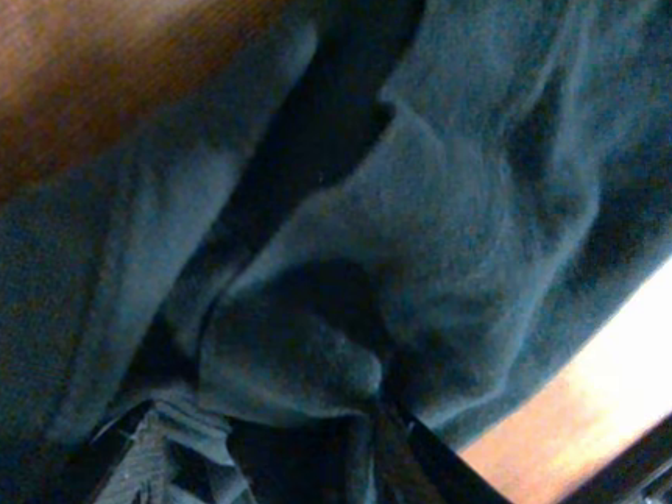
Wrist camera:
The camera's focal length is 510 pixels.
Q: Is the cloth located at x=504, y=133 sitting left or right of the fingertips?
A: Right
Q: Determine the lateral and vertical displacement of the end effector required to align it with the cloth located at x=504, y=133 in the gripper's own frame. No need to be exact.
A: Right by 5 centimetres, then up by 5 centimetres
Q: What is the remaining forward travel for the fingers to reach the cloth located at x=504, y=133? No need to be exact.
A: About 4 centimetres
